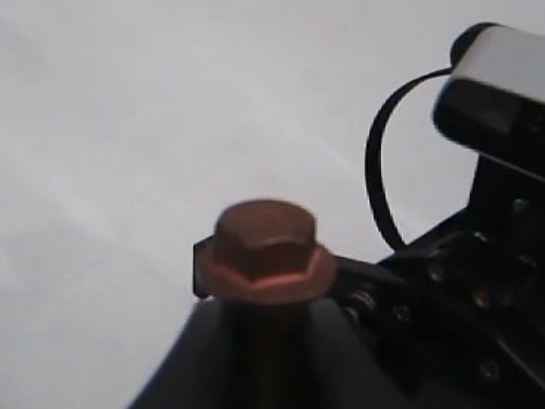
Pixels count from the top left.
Quick one: depth of pixel (238, 146)? Give it in cm.
64.7 cm
How far from the camera would you say pixel (234, 143) is? Give it in cm.
64.6 cm
Distance from camera to pixel (19, 222): does it exceed 90 cm?
No
Is pixel (318, 146) farther from the camera than pixel (508, 245)?
Yes
Q: distance between pixel (241, 310) and pixel (19, 222)? Give it in cm.
33.0 cm
How far apart, point to point, are pixel (508, 245) and pixel (313, 358)? Give it in cm.
11.3 cm
What is the depth value of pixel (313, 358)? Give it in cm.
9.7 cm
How far from pixel (238, 146) is pixel (234, 143)? Give it in cm.
0.5 cm
